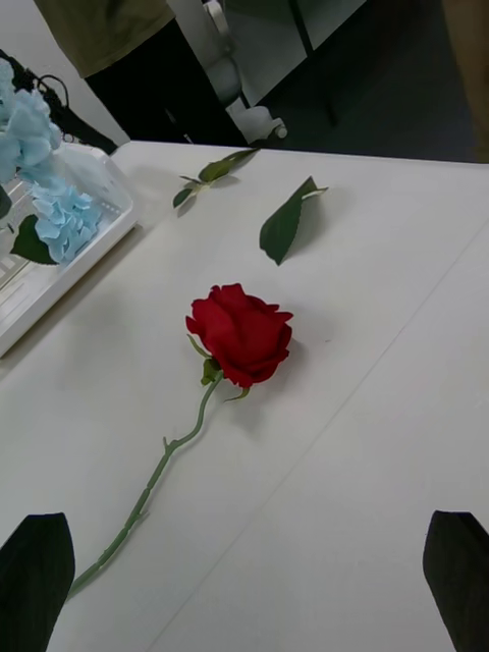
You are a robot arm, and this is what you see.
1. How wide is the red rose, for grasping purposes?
8.6 cm.
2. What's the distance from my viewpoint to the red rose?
31.1 cm.
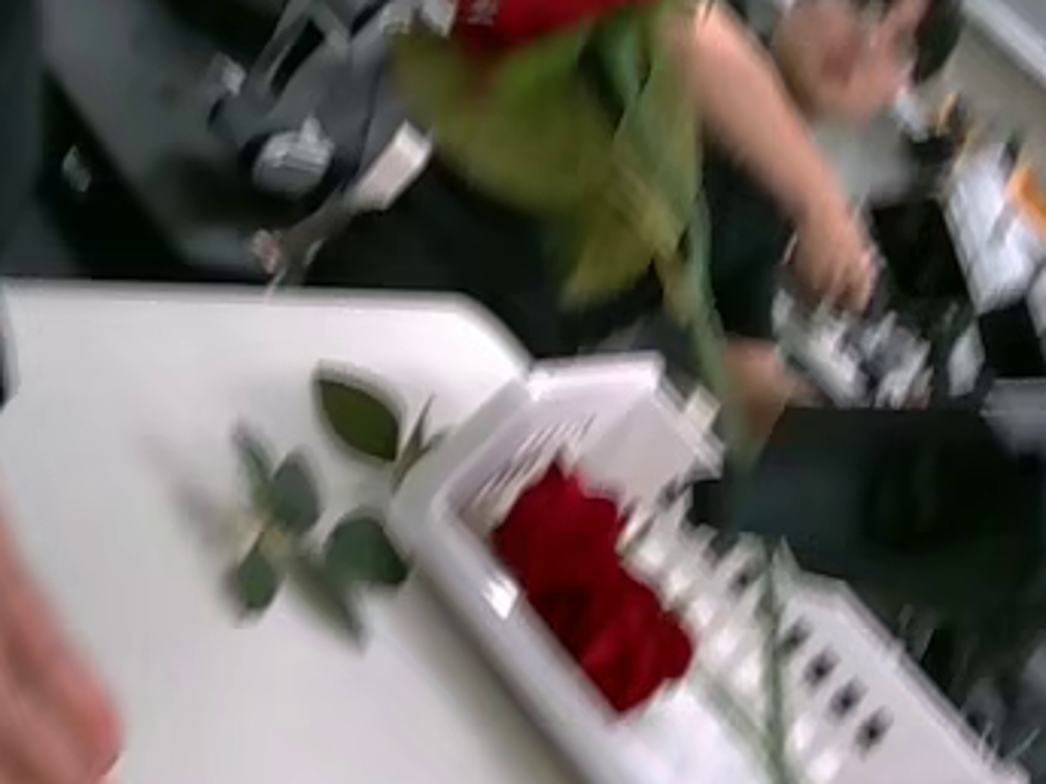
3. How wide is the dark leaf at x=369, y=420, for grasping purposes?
5.4 cm.
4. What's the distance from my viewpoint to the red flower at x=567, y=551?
65.1 cm.
